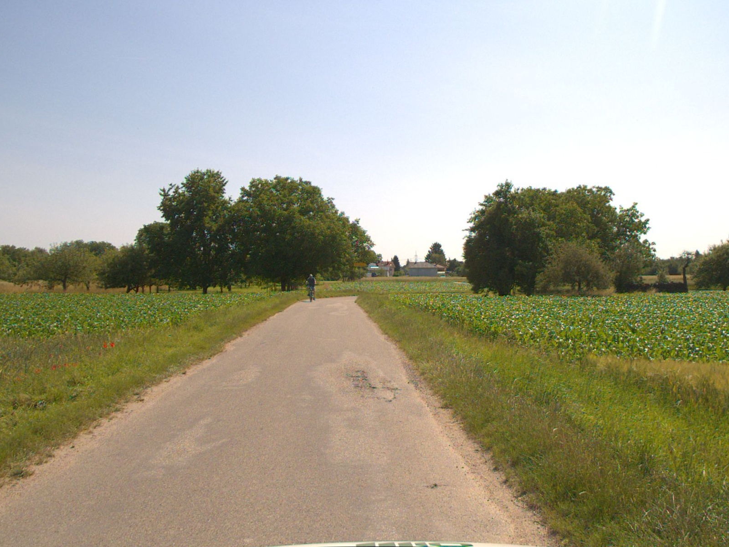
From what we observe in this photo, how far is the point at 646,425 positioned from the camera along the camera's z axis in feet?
19.7

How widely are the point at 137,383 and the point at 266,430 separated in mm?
3635

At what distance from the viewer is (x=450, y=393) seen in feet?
29.2

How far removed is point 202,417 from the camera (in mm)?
7846

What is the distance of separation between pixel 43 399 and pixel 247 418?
2653 millimetres

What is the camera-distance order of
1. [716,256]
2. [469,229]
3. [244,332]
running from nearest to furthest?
[244,332] < [469,229] < [716,256]

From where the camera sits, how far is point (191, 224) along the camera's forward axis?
8026cm

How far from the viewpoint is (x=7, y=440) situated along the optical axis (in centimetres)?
635

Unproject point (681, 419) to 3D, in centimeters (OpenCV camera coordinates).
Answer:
(304, 133, 702)

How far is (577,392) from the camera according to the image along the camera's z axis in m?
7.75

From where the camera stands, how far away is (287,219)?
253 ft

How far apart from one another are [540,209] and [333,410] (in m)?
64.0

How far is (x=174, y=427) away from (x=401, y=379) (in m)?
4.17

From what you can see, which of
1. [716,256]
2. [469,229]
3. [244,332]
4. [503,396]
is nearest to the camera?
[503,396]

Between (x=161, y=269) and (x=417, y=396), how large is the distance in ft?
240

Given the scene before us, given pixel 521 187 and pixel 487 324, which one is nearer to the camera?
pixel 487 324

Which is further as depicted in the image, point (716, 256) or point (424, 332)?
point (716, 256)

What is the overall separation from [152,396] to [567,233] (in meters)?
62.5

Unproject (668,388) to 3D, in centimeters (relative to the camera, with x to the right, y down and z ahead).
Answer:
(378, 136, 911)

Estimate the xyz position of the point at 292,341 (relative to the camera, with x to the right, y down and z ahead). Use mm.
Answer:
(-1617, 1454, 16632)

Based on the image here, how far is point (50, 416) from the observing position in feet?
24.3

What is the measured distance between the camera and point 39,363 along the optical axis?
39.0 feet

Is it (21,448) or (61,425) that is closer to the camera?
(21,448)
